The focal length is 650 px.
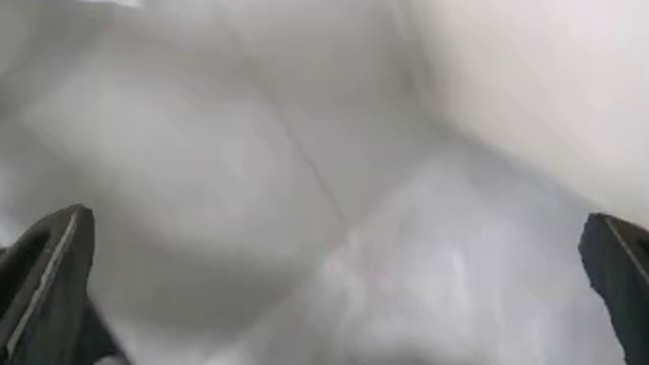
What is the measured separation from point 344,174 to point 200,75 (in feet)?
1.016

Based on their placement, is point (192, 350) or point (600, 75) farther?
point (192, 350)

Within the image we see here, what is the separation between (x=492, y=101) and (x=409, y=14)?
0.144 meters

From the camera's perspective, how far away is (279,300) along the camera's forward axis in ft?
3.478

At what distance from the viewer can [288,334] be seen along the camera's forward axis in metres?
1.014

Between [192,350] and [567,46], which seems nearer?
[567,46]

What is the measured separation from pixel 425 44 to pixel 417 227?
33.9cm

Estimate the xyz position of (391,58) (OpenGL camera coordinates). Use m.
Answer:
(0.093, 0.174, -0.939)

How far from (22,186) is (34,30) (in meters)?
0.186

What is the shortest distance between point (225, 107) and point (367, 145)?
0.264 m

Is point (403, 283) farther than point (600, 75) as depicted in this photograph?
Yes

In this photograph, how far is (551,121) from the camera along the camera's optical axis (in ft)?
2.342

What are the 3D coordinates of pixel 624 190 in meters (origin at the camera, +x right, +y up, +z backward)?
(0.313, -0.009, -0.692)

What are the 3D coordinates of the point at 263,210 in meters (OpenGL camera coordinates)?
(-0.091, -0.042, -0.959)

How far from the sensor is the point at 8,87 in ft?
2.246

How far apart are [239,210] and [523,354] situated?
1.444 feet

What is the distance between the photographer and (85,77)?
71.9 cm

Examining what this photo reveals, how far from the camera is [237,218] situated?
943 millimetres

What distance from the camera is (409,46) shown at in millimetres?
863

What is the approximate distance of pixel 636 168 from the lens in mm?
653

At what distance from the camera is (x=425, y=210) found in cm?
107.0
